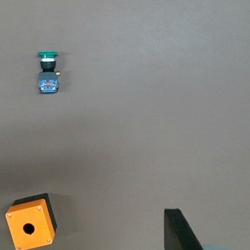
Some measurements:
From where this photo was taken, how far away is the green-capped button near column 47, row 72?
58.1 centimeters
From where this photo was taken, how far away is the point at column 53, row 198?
64.7 centimeters
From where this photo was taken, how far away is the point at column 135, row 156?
64.2 centimeters
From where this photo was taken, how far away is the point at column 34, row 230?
59.2 centimeters
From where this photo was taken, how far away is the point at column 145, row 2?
59.1 centimeters
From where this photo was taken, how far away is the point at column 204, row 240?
68.0 centimeters
